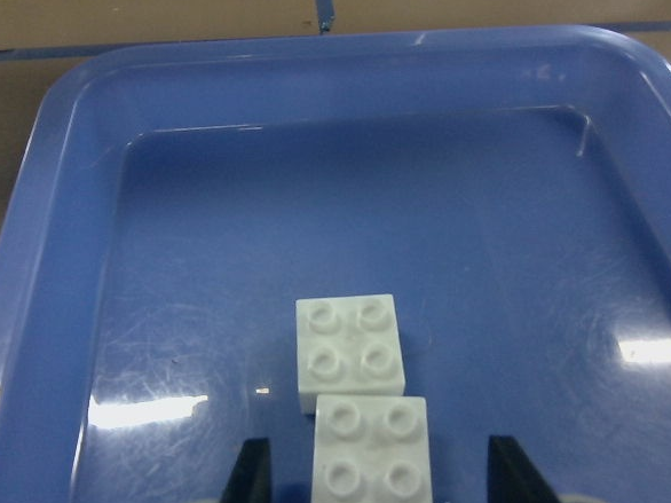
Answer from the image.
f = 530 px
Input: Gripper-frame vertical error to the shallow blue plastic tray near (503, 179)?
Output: Up 3.6 inches
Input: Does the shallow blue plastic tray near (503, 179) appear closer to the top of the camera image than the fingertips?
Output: Yes
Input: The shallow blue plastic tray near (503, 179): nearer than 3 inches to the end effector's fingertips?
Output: No
